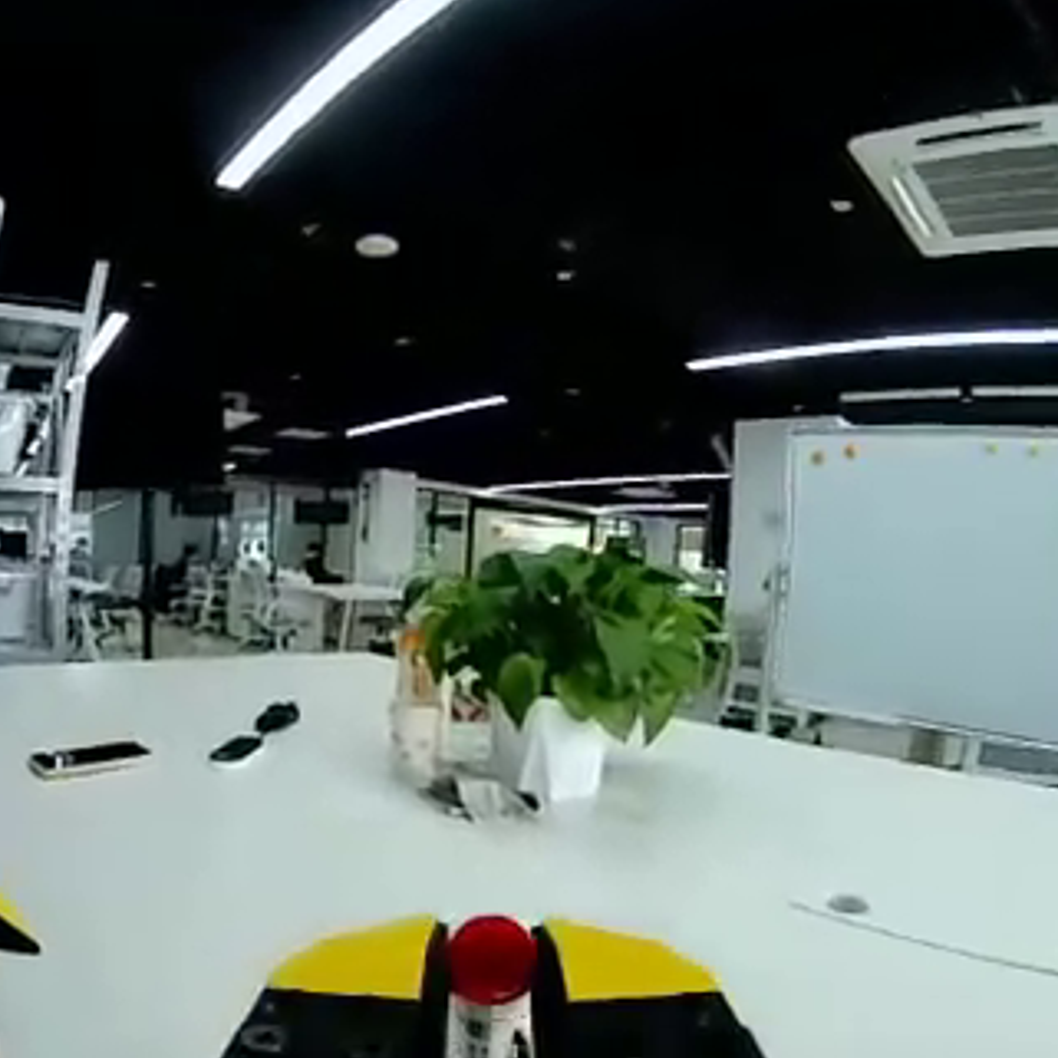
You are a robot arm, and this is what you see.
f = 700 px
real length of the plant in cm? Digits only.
36.4
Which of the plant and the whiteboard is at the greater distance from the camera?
whiteboard
